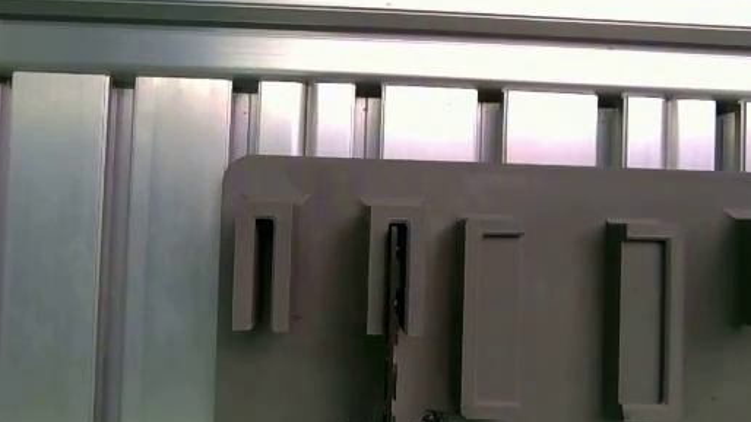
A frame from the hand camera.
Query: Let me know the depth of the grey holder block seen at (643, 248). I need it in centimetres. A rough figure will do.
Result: Depth: 17 centimetres.
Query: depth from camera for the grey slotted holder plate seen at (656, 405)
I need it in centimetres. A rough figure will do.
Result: Roughly 17 centimetres.
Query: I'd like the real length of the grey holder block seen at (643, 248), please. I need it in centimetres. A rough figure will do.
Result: Approximately 6 centimetres.
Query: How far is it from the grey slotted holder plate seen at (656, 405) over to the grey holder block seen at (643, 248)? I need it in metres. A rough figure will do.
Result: I'd say 0.05 metres.
